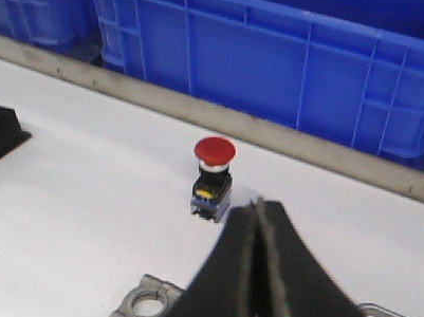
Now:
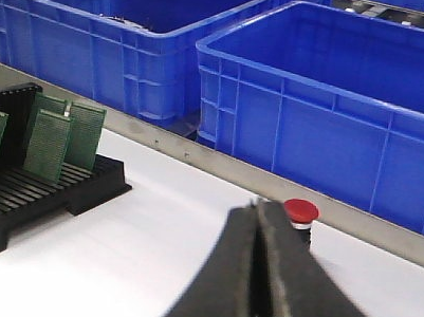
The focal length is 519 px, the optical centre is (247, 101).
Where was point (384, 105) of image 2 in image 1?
[303, 14]
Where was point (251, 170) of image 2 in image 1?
[167, 94]
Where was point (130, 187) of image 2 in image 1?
[29, 135]
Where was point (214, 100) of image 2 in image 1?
[112, 20]
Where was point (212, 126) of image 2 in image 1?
[116, 48]
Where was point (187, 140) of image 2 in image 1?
[92, 65]
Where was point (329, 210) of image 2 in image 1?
[254, 131]
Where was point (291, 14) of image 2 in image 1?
out of view
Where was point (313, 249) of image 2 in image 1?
[237, 182]
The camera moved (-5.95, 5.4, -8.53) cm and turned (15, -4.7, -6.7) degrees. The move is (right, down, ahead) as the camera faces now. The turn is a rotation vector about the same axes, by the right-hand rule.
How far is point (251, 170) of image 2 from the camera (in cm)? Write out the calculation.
In image 1: (167, 94)
Lens distortion: small
With the camera's turn undone = (167, 94) rotated by (-15, 4.7, 6.7) degrees = (202, 225)
Shift in y = 225 - 170 = 55 px
Pixels from centre = 225 - 101 = 124 px
Depth = (focal length × move down - pixels from centre × move ahead) / shift = (519 × 5.4 - 124 × (-8.53)) / 55 = (2802.6 - (-1057.72)) / 55 = 3860.32 / 55 = 70.2 cm
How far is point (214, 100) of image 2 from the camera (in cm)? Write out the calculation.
In image 1: (112, 20)
Lens distortion: small
With the camera's turn undone = (112, 20) rotated by (-15, 4.7, 6.7) degrees = (160, 144)
Shift in x = 160 - 214 = -54 px
Pixels from centre = 160 - 247 = -87 px
Depth = (focal length × move right - pixels from centre × move ahead) / shift = (519 × (-5.95) - (-87) × (-8.53)) / (-54) = (-3088.05 - 742.11) / (-54) = -3830.16 / (-54) = 70.9 cm
